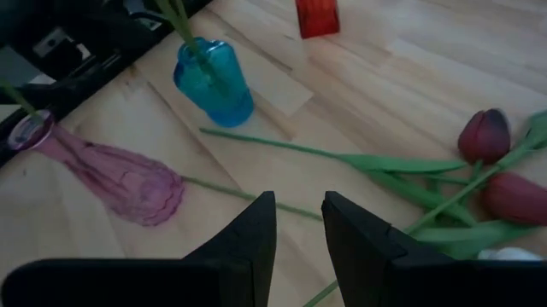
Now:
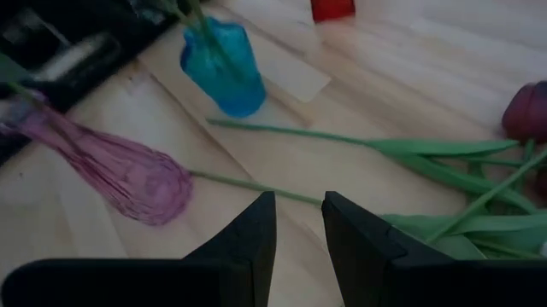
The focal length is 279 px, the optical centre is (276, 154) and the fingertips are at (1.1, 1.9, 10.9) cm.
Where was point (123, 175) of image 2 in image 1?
[121, 182]
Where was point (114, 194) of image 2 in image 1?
[112, 199]
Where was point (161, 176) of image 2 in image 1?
[155, 183]
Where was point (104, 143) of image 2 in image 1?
[105, 155]
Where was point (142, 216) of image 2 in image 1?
[136, 218]
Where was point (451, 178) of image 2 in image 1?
[411, 193]
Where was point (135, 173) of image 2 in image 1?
[131, 181]
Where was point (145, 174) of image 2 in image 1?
[141, 181]
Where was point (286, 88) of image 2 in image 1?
[273, 101]
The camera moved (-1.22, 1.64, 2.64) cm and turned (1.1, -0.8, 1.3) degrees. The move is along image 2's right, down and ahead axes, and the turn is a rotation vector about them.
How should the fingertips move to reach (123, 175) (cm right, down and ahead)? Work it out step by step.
Match in image 1: (121, 182)
Lens distortion: small
Corrected for the turn = (121, 182) rotated by (-1.1, 0.8, -1.3) degrees = (126, 191)
Shift in y = 191 - 175 = 16 px
Pixels from centre = 191 - 154 = 37 px
Depth = (focal length * move down - pixels from centre * move ahead) / shift = (279 * 1.64 - 37 * 2.64) / 16 = (457.56 - 97.68) / 16 = 359.88 / 16 = 22.5 cm
Right of the camera: about -12.5 cm
Down from the camera: about 1.7 cm
Offset = (right, down, depth) - fingertips = (-12.5, 1.7, 22.5) - (1.1, 1.9, 10.9) = (-13.6, -0.2, 11.6) cm
Would closing now pinch that exact spot? no
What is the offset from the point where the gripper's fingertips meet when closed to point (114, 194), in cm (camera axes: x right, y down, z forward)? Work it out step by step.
Match in image 1: (112, 199)
Lens distortion: small
Corrected for the turn = (112, 199) rotated by (-1.1, 0.8, -1.3) degrees = (118, 208)
Shift in y = 208 - 194 = 14 px
Pixels from centre = 208 - 154 = 54 px
Depth = (focal length * move down - pixels from centre * move ahead) / shift = (279 * 1.64 - 54 * 2.64) / 14 = (457.56 - 142.56) / 14 = 315 / 14 = 22.5 cm
Right of the camera = (x - centre x) * depth / focal length = (114 - 276) * 22.5 / 279 = -13.1 cm
Down from the camera = (y - centre y) * depth / focal length = (194 - 154) * 22.5 / 279 = 3.2 cm
Offset = (right, down, depth) - fingertips = (-13.1, 3.2, 22.5) - (1.1, 1.9, 10.9) = (-14.2, 1.3, 11.6) cm
Would closing now pinch that exact spot? no
